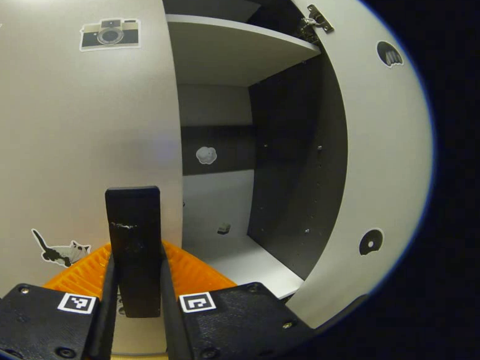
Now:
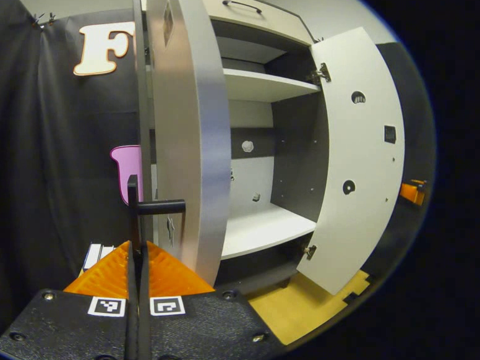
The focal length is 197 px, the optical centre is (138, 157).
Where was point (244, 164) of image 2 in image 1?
[206, 183]
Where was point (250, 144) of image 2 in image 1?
[212, 152]
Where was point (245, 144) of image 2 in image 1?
[202, 152]
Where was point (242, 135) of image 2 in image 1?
[203, 137]
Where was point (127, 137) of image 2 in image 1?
hidden
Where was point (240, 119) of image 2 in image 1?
[202, 112]
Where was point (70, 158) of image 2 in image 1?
hidden
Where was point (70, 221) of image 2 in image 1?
hidden
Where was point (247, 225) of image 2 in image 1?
hidden
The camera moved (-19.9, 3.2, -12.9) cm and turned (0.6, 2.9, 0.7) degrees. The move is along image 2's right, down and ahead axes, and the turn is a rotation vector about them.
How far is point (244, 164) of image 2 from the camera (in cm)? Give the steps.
Same point in image 1: (206, 183)
Lens distortion: too large to triangulate
Depth ≈ 54.7 cm
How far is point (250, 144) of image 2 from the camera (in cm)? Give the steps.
Same point in image 1: (212, 152)
Lens distortion: too large to triangulate
Depth ≈ 53.6 cm
